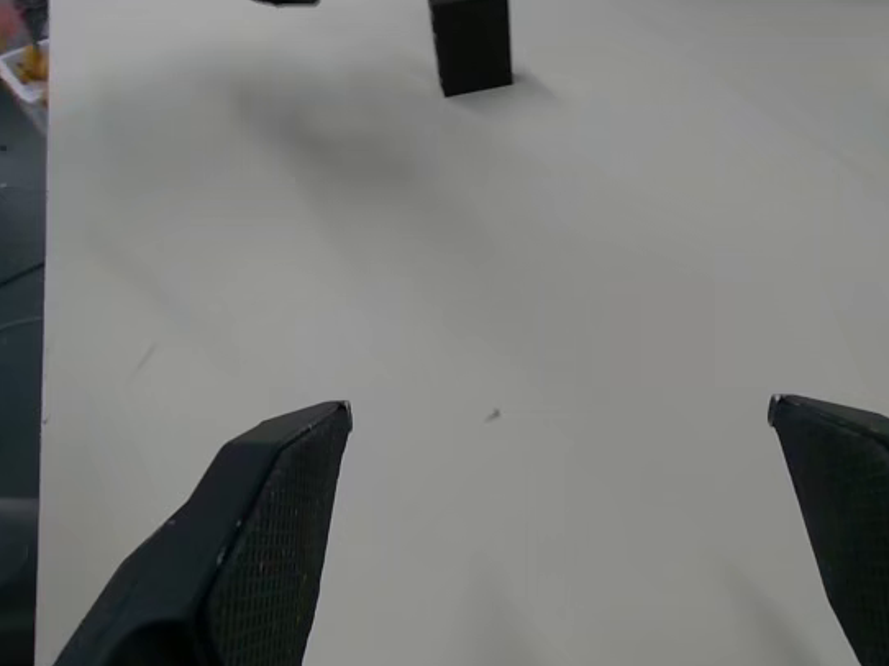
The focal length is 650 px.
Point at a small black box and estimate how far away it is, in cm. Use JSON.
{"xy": [469, 15], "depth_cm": 34.9}
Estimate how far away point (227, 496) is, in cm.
6.8
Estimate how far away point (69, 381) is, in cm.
26.1
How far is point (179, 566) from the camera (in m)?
0.06
